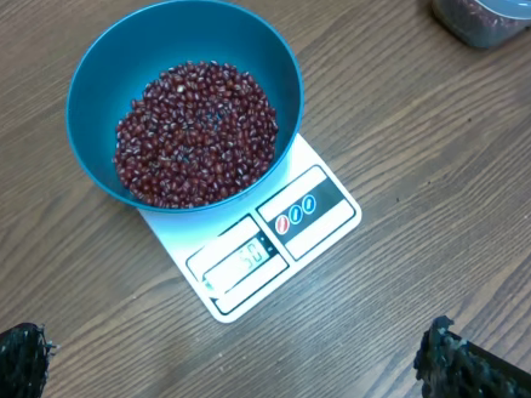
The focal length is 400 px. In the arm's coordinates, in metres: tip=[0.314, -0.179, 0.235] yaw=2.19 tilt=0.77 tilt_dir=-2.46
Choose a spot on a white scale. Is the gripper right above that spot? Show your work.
White scale: at (280, 236)
Spot straight below the gripper: (252, 338)
Gap right in the picture ~ 0.024 m
Gap up in the picture ~ 0.082 m
Picture right, in the arm's axes = (cos(yaw), sin(yaw)) = (cos(2.19), sin(2.19)) = (-0.580, 0.814)
Picture up, in the arm's axes = (-sin(yaw), cos(yaw)) = (-0.814, -0.580)
Move = gap right * picture right + gap up * picture up = 0.024 * (-0.580, 0.814) + 0.082 * (-0.814, -0.580) = (-0.081, -0.028) m
Goal = tip + move = (0.314, -0.179) + (-0.081, -0.028) = (0.233, -0.207) m
Length of the move = sqrt((-0.081)**2 + (-0.028)**2) = 0.086 m
Lined up (within 0.02 m)? 0.086 >= 0.02, so no
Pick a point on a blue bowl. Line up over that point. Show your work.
Blue bowl: at (96, 86)
Spot straight below the gripper: (252, 338)
Gap right in the picture ~ -0.118 m
Gap up in the picture ~ 0.184 m
Picture right, in the arm's axes = (cos(yaw), sin(yaw)) = (cos(2.19), sin(2.19)) = (-0.580, 0.814)
Picture up, in the arm's axes = (-sin(yaw), cos(yaw)) = (-0.814, -0.580)
Move = gap right * picture right + gap up * picture up = -0.118 * (-0.580, 0.814) + 0.184 * (-0.814, -0.580) = (-0.081, -0.203) m
Goal = tip + move = (0.314, -0.179) + (-0.081, -0.203) = (0.233, -0.382) m
Length of the move = sqrt((-0.081)**2 + (-0.203)**2) = 0.219 m
Lined up to begin with (within 0.02 m)? 0.219 >= 0.02, so no
